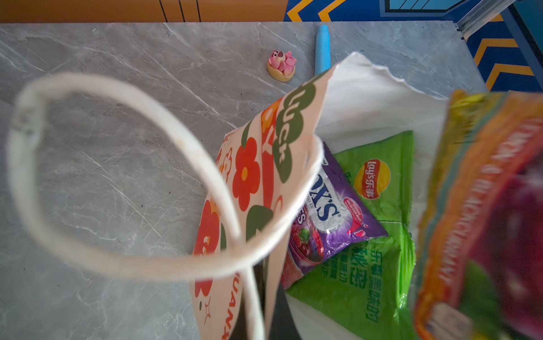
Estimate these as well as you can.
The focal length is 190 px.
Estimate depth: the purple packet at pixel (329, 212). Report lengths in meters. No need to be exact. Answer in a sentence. I'd say 0.18m.
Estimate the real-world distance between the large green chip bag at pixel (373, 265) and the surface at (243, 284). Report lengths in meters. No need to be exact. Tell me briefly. Approximately 0.14m.
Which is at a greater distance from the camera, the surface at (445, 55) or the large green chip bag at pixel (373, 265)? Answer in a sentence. The more distant is the surface at (445, 55).
